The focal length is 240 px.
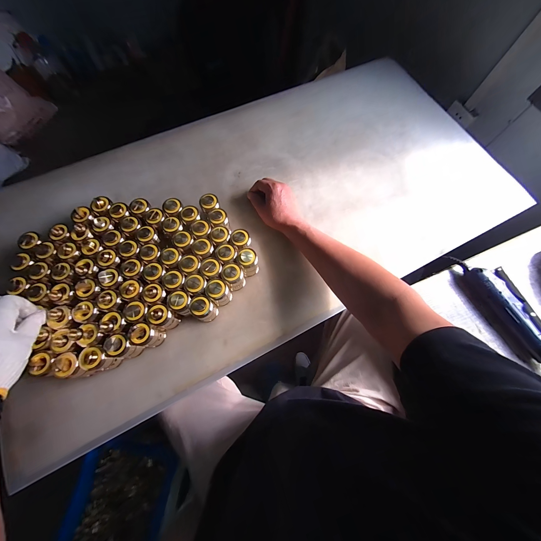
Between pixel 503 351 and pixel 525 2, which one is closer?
pixel 503 351

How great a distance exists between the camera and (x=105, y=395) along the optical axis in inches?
15.87

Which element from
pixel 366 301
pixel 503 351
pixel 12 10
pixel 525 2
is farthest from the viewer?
pixel 12 10

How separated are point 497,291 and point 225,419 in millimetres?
632

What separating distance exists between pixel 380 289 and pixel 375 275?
0.024 meters

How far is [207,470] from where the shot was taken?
49.2cm

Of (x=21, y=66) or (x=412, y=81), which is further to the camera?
(x=21, y=66)

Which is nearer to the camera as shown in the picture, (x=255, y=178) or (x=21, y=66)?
(x=255, y=178)

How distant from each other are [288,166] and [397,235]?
0.992 ft

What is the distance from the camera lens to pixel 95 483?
687 millimetres

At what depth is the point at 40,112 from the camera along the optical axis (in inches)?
59.27

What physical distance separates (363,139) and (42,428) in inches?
35.13

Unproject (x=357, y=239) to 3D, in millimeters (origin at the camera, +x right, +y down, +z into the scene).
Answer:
(190, -69, 516)

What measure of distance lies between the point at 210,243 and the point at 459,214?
0.565m

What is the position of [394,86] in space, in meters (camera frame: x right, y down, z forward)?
(0.344, -0.515, 0.655)

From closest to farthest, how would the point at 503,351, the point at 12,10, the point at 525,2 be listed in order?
1. the point at 503,351
2. the point at 525,2
3. the point at 12,10

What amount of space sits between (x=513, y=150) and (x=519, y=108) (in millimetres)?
106

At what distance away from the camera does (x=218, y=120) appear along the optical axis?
2.021 feet

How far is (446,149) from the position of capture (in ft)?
1.972

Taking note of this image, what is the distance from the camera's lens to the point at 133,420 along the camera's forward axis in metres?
0.392

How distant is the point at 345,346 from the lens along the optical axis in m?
0.583

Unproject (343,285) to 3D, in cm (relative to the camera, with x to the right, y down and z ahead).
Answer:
(12.1, 2.4, 39.2)

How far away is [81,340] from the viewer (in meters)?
0.379
